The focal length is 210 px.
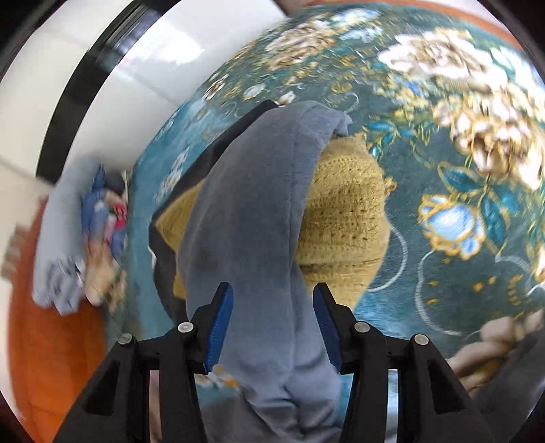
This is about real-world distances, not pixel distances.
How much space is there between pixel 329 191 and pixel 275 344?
0.395ft

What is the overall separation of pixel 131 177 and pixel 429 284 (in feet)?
4.433

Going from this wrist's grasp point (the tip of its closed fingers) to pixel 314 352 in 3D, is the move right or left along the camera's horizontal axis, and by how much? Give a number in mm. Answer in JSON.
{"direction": "right", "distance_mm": 35}

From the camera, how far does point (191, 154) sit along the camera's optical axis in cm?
56.9

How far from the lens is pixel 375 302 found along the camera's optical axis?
7.70 inches

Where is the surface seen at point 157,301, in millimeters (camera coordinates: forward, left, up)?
(441, 278, -165)

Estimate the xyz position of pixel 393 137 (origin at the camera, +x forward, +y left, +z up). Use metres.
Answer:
(0.235, -0.171, 0.135)

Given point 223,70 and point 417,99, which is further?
point 223,70

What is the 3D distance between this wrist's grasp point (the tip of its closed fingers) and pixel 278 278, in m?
0.015

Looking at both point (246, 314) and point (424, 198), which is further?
point (424, 198)

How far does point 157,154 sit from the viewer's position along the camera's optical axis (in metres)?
0.820

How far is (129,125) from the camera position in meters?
1.018

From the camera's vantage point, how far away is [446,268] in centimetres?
15.9

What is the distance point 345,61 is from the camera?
13.25 inches

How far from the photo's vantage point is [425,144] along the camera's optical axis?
0.203 metres

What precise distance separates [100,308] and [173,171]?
2.687ft

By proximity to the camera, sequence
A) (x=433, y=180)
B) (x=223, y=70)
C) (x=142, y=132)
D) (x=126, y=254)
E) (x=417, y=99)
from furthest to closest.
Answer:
1. (x=142, y=132)
2. (x=223, y=70)
3. (x=126, y=254)
4. (x=417, y=99)
5. (x=433, y=180)

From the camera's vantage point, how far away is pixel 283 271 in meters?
0.141

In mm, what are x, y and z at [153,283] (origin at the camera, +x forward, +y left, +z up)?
(476, 309, -130)

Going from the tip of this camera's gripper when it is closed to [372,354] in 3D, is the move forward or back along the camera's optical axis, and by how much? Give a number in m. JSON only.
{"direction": "back", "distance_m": 0.071}

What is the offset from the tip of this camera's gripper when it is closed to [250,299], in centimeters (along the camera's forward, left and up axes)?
(1.9, 1.7, -1.1)

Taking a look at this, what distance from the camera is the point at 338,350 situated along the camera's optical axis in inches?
2.71

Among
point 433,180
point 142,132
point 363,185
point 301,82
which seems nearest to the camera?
point 363,185

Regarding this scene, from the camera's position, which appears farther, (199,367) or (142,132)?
(142,132)

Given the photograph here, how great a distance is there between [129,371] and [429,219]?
0.889 feet

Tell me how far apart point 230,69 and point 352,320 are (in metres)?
1.076

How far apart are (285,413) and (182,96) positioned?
154.5 cm
